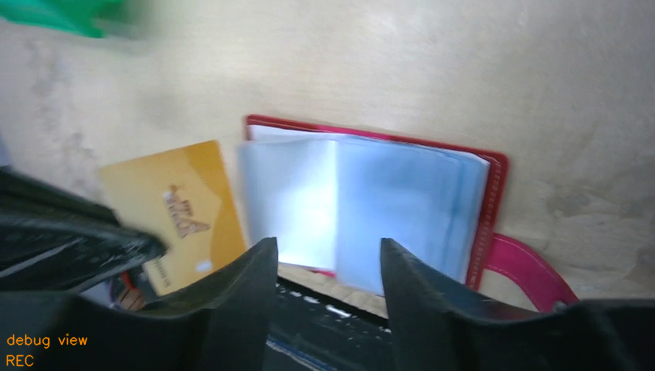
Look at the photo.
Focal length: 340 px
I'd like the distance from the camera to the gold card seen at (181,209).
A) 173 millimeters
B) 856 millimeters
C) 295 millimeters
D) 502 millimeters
A
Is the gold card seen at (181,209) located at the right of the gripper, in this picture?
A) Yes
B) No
B
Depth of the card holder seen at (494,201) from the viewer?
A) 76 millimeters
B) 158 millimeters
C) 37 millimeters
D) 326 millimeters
B
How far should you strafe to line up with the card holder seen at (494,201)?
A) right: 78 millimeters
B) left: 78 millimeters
A
